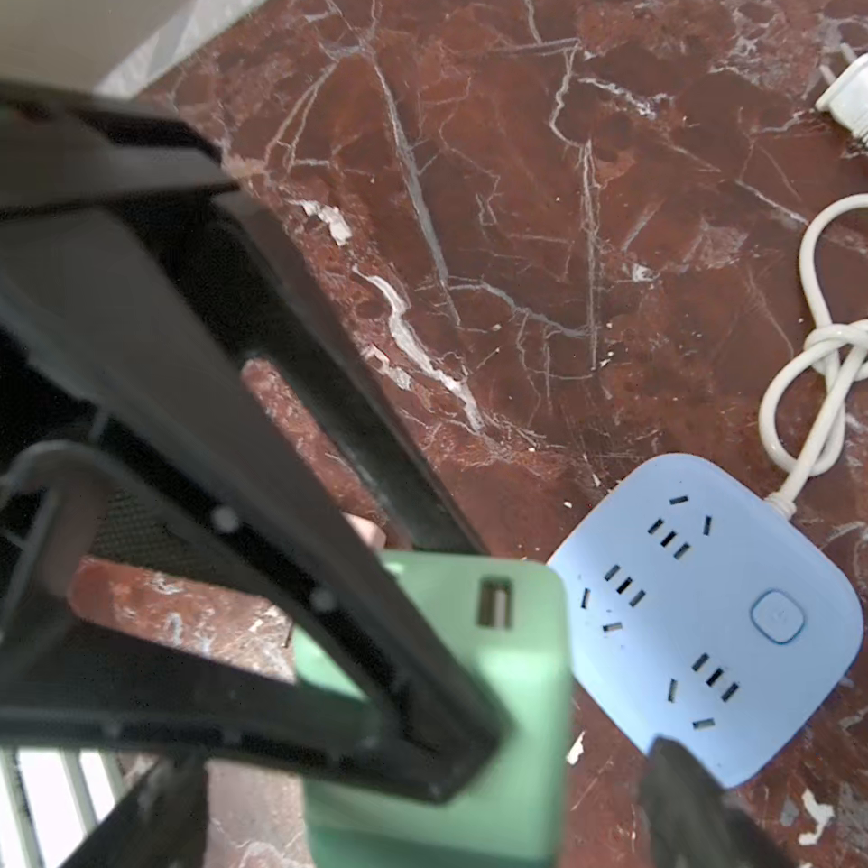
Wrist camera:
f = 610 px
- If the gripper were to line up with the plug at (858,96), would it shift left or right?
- Right
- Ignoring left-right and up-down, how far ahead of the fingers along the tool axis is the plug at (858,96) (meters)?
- ~0.280 meters
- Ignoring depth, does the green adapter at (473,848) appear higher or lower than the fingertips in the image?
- Lower
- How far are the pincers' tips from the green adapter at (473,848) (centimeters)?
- ~1.4 centimeters
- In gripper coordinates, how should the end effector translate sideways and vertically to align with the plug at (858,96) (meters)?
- Right 0.227 meters / up 0.086 meters
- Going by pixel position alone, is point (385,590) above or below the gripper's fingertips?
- Above
